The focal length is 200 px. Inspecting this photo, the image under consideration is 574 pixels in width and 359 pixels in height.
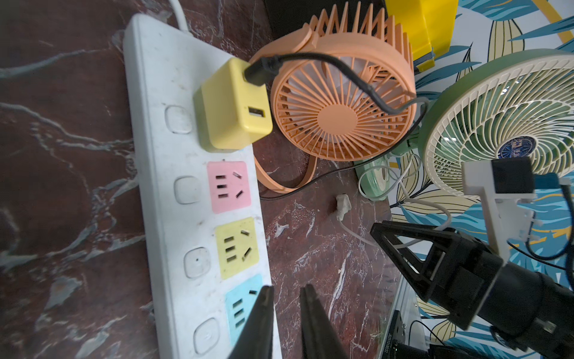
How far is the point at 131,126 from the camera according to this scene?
0.133 m

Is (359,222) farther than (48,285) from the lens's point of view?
Yes

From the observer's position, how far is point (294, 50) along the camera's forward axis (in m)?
0.150

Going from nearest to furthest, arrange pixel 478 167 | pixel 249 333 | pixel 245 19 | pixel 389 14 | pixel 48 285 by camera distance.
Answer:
pixel 249 333, pixel 48 285, pixel 389 14, pixel 478 167, pixel 245 19

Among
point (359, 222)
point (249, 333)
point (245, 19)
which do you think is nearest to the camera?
point (249, 333)

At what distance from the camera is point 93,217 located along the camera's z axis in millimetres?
114

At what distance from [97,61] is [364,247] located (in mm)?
438

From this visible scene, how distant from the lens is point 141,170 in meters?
0.119

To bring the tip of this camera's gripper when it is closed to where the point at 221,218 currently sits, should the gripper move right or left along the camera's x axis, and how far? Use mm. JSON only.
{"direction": "left", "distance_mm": 46}

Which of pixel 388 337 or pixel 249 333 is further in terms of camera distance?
pixel 388 337

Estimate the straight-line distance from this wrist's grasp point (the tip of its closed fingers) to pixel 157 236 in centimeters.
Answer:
7.6

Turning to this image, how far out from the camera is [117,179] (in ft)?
0.406

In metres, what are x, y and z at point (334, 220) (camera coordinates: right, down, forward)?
(0.079, 0.063, 0.326)

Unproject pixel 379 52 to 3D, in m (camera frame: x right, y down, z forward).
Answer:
(0.064, -0.081, 0.138)

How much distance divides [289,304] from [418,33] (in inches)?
11.05

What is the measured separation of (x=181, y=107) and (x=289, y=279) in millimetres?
194

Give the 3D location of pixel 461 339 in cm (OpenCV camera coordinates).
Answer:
(55.2, 47.1, 63.0)

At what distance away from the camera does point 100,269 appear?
0.113 meters

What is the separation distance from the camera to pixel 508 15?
1.406 ft

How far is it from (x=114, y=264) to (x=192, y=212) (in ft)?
0.166

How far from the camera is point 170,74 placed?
0.127 metres

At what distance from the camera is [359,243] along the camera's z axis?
1.270 ft

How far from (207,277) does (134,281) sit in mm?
44

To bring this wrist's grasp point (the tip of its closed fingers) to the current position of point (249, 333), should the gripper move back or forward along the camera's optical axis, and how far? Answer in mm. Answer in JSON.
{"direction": "back", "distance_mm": 30}

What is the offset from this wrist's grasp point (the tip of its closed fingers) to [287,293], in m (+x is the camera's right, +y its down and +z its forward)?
(0.002, 0.068, 0.127)

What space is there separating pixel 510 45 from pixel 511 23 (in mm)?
41

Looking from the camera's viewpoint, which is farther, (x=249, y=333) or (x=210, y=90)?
(x=210, y=90)
